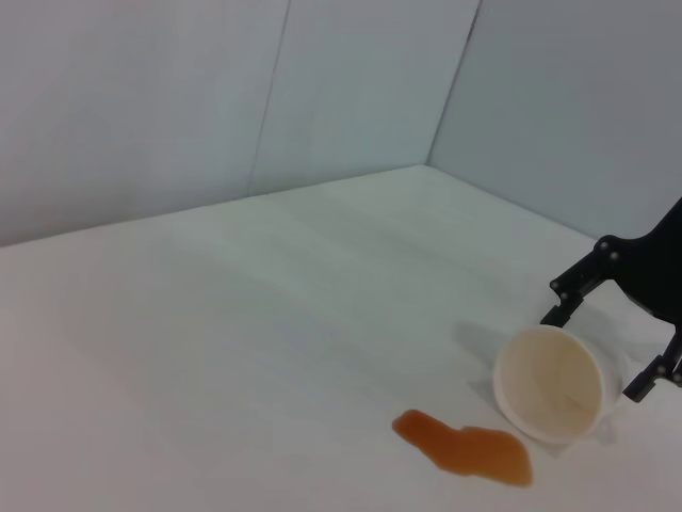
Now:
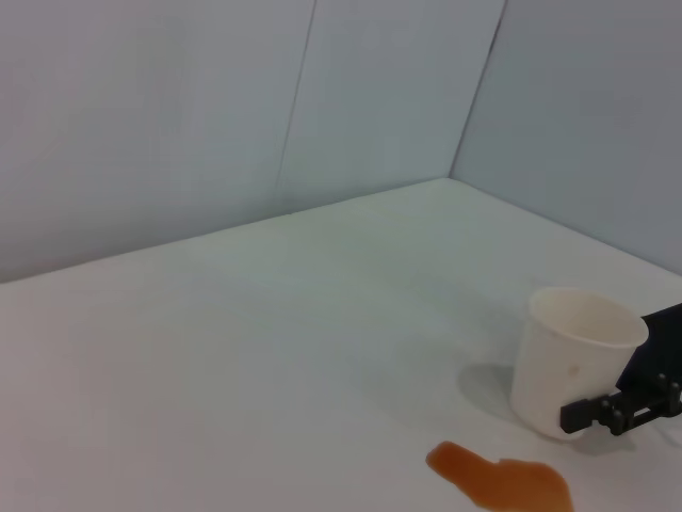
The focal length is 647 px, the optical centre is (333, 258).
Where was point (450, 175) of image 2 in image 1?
[427, 162]
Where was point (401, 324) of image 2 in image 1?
[373, 301]
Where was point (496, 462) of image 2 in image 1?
[459, 429]
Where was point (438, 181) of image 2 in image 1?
[415, 168]
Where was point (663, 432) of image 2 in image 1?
[622, 406]
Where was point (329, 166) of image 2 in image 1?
[307, 149]
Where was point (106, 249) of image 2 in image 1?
[82, 223]
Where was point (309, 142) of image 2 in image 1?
[287, 124]
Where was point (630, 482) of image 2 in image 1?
[588, 451]
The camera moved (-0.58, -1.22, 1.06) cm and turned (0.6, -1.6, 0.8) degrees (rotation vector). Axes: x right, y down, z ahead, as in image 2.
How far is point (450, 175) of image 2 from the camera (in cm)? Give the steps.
Same point in image 1: (427, 162)
Lens distortion: small
Without the rotation = (427, 162) rotated by (-0.6, 1.6, -0.8) degrees = (444, 167)
Disparity in y = 167 - 175 = -8 px, too small to triangulate
Depth ≈ 95.3 cm
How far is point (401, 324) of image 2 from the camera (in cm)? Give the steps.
Same point in image 1: (373, 301)
Lens distortion: small
Without the rotation = (373, 301) rotated by (-0.6, 1.6, -0.8) degrees = (392, 307)
Disparity in y = 307 - 324 = -17 px
Pixels from centre = 307 - 258 = 49 px
Depth = (focal length × move down - pixels from centre × move ahead) / disparity = (647 × (-1.22) - 49 × 1.06) / (-17) = (-789.34 - 51.94) / (-17) = -841.28 / (-17) = 49.5 cm
